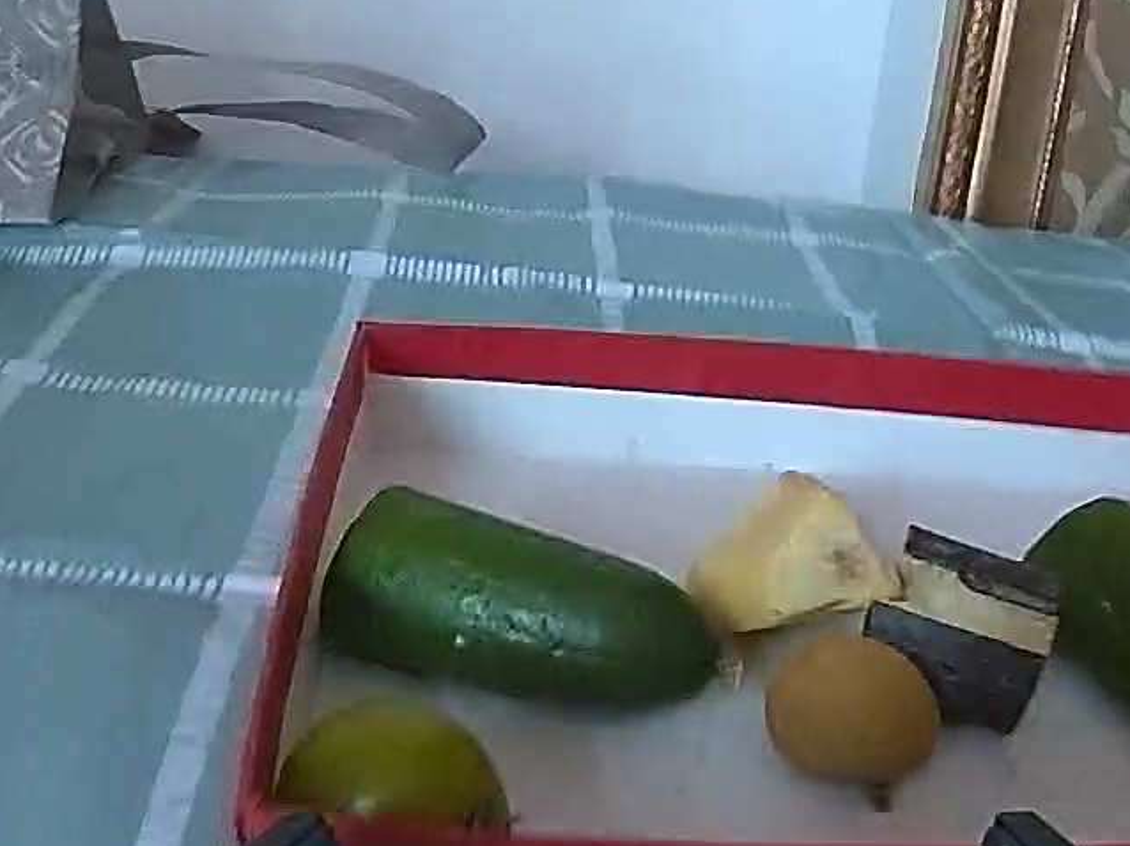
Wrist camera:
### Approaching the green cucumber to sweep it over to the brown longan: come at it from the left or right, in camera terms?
left

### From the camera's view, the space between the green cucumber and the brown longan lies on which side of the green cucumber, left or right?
right

